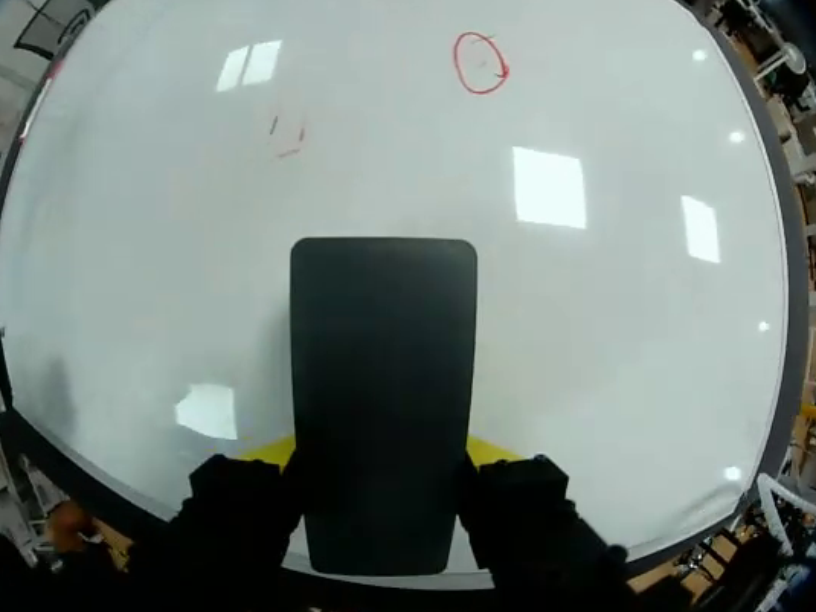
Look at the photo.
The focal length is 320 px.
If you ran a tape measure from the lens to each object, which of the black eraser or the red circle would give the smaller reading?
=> The black eraser
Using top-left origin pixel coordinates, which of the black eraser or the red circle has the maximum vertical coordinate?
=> The black eraser
